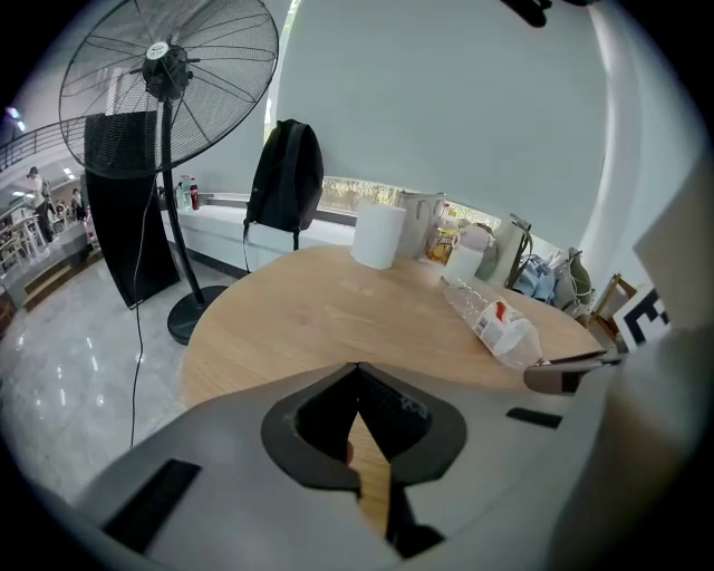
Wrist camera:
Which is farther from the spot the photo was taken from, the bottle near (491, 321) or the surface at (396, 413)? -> The bottle near (491, 321)
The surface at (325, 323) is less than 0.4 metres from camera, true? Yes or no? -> Yes
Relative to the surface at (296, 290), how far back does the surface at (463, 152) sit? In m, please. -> 0.236 metres
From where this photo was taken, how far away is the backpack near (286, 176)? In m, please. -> 0.543 metres
